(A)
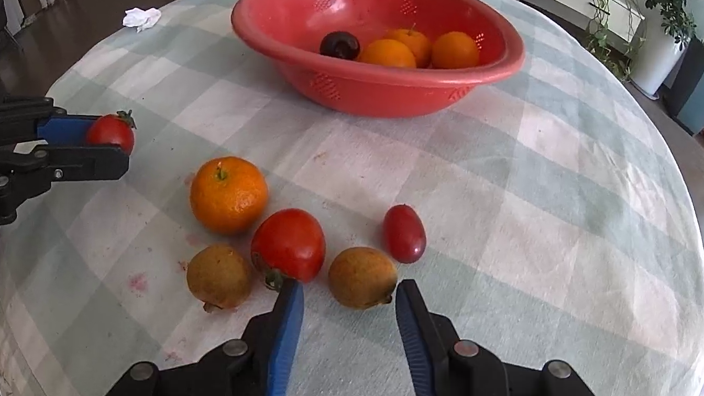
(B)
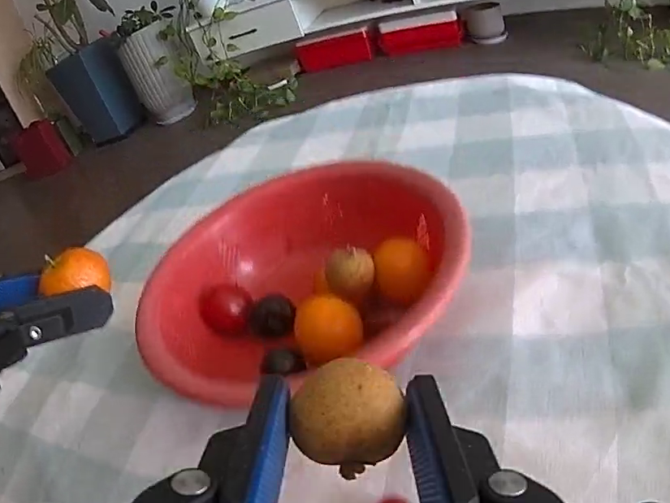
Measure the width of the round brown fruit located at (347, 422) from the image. 2.9 centimeters.
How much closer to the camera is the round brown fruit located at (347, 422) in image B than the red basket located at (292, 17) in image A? 11.4 centimeters.
